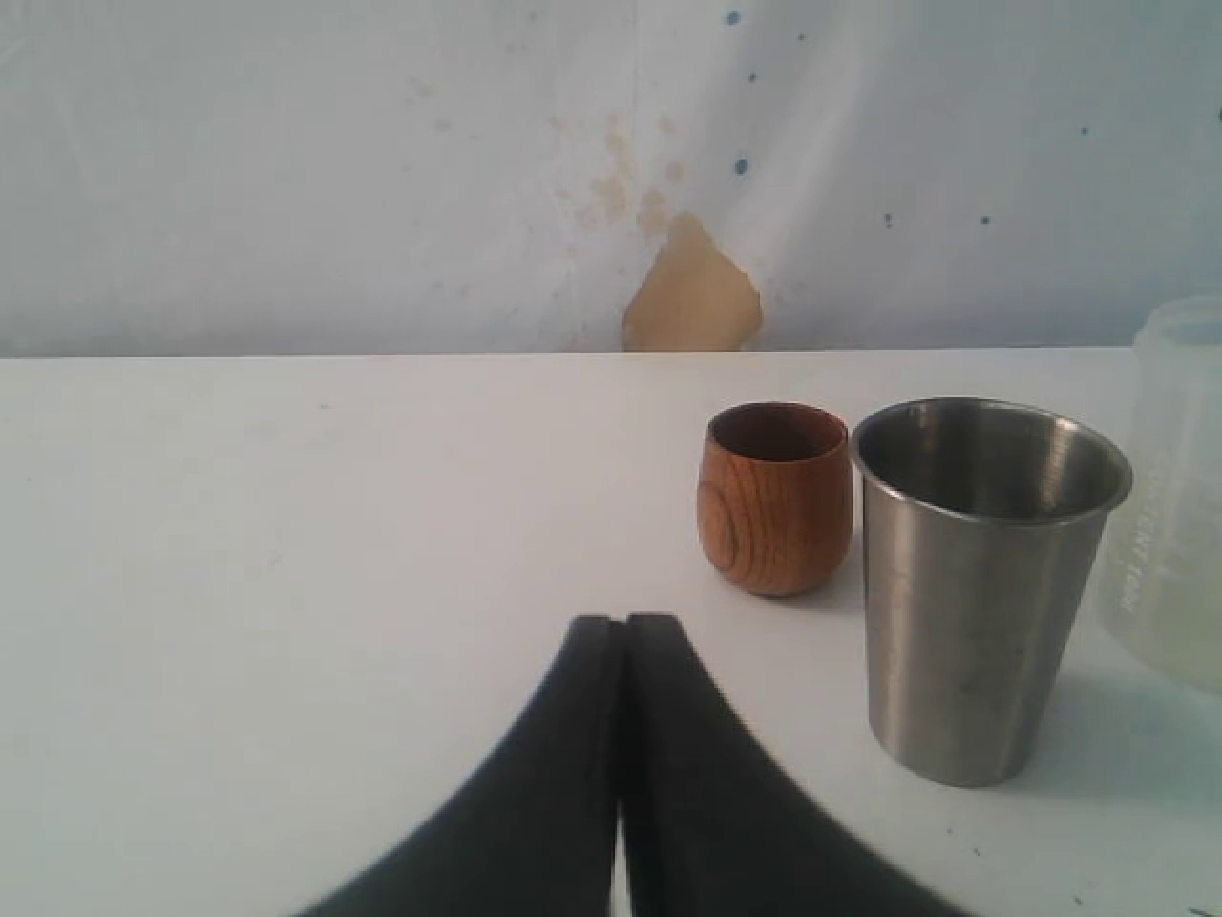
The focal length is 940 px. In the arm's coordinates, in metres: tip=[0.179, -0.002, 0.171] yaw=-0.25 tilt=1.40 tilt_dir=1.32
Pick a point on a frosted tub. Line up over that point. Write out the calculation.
Frosted tub: pixel (1184, 499)
Spot straight below the gripper: below the image
Error right in the image ≈ 0.217 m
Error up in the image ≈ 0.210 m
Image right, in the arm's axes = (cos(yaw), sin(yaw)) = (cos(-0.25), sin(-0.25)) = (0.969, -0.247)
Image up, in the arm's axes = (-sin(yaw), cos(yaw)) = (0.247, 0.969)
Move = error right × image right + error up × image up = 0.217 × (0.969, -0.247) + 0.210 × (0.247, 0.969) = (0.262, 0.150) m
New position = tip + move = (0.179, -0.002) + (0.262, 0.150) = (0.441, 0.148) m
Length of the move = √(0.262² + 0.150²) = 0.302 m
Lined up to begin with (within 0.02 m)? 0.302 ≥ 0.02, so no
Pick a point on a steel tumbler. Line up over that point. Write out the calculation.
Steel tumbler: pixel (986, 583)
Spot straight below the gripper: below the image
Error right in the image ≈ 0.114 m
Error up in the image ≈ 0.142 m
Image right, in the arm's axes = (cos(yaw), sin(yaw)) = (cos(-0.25), sin(-0.25)) = (0.969, -0.247)
Image up, in the arm's axes = (-sin(yaw), cos(yaw)) = (0.247, 0.969)
Move = error right × image right + error up × image up = 0.114 × (0.969, -0.247) + 0.142 × (0.247, 0.969) = (0.146, 0.109) m
New position = tip + move = (0.179, -0.002) + (0.146, 0.109) = (0.325, 0.107) m
Length of the move = √(0.146² + 0.109²) = 0.182 m
Lined up to begin with (within 0.02 m)? 0.182 ≥ 0.02, so no
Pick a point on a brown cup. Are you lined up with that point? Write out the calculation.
Brown cup: pixel (774, 499)
Spot straight below the gripper: below the image
Error right in the image ≈ 0.068 m
Error up in the image ≈ 0.247 m
Image right, in the arm's axes = (cos(yaw), sin(yaw)) = (cos(-0.25), sin(-0.25)) = (0.969, -0.247)
Image up, in the arm's axes = (-sin(yaw), cos(yaw)) = (0.247, 0.969)
Move = error right × image right + error up × image up = 0.068 × (0.969, -0.247) + 0.247 × (0.247, 0.969) = (0.127, 0.223) m
New position = tip + move = (0.179, -0.002) + (0.127, 0.223) = (0.306, 0.221) m
Length of the move = √(0.127² + 0.223²) = 0.257 m
Lined up (within 0.02 m)? 0.257 ≥ 0.02, so no
